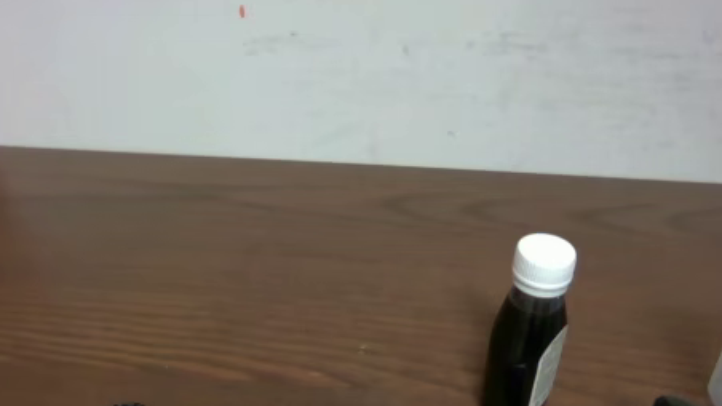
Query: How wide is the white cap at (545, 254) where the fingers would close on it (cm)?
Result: Around 2.8 cm across.
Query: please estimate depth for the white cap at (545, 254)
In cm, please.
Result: About 25.6 cm.
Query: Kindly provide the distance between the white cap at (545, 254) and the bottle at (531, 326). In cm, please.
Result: Around 3.9 cm, point to point.
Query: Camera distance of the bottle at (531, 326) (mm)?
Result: Roughly 267 mm.
